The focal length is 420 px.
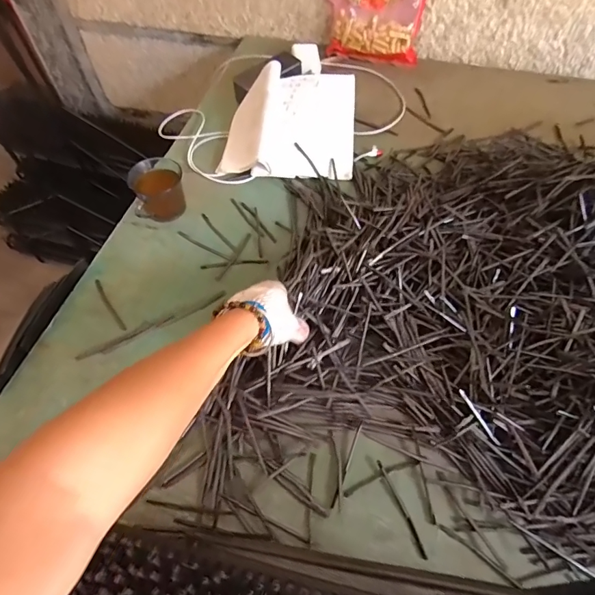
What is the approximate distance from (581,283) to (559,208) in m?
0.10

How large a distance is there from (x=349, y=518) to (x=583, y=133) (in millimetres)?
742

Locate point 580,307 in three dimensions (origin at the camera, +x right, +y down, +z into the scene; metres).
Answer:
(0.302, 0.011, 0.455)

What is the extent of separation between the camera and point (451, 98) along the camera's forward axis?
32.52 inches

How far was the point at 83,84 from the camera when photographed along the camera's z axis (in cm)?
123.1

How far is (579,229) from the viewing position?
1.612ft

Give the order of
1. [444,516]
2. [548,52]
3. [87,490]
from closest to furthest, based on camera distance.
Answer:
1. [87,490]
2. [444,516]
3. [548,52]

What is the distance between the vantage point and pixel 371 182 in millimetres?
675

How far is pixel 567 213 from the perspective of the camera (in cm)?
51.2

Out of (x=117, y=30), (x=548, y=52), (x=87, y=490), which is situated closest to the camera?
(x=87, y=490)

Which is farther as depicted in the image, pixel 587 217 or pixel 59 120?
pixel 59 120

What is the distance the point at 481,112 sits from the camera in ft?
2.63

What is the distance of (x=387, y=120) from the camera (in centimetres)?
77.5

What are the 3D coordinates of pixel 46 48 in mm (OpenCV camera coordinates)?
(-691, -687, 1168)

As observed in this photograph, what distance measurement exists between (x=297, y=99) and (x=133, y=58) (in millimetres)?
633

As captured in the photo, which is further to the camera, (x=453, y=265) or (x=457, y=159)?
(x=457, y=159)

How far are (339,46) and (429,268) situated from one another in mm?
598

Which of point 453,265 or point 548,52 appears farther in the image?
point 548,52

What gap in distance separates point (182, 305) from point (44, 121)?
0.90 m

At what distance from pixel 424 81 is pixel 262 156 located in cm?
41.2

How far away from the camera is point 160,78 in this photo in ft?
3.70

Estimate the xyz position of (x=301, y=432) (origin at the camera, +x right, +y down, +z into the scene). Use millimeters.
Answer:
(5, 149, 467)

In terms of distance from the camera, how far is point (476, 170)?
2.161ft
